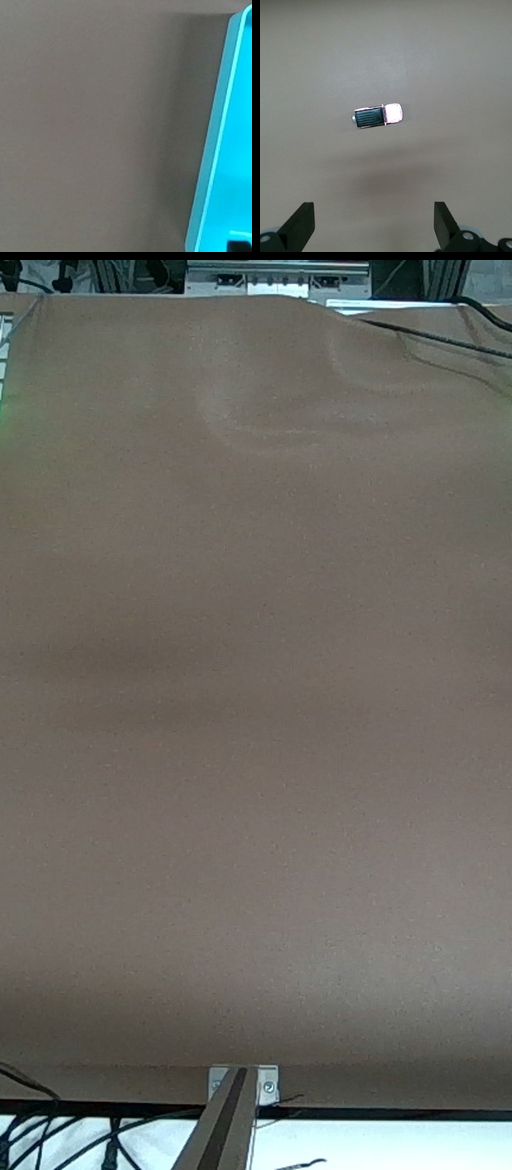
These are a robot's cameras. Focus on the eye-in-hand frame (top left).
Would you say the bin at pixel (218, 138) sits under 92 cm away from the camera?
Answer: yes
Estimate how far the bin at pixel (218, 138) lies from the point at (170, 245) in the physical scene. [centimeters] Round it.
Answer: around 22 cm
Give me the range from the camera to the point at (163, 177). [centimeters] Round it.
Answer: around 57 cm
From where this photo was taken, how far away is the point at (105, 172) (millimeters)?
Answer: around 573 mm
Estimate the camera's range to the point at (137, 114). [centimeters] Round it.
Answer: around 55 cm
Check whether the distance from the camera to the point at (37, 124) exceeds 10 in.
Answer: yes
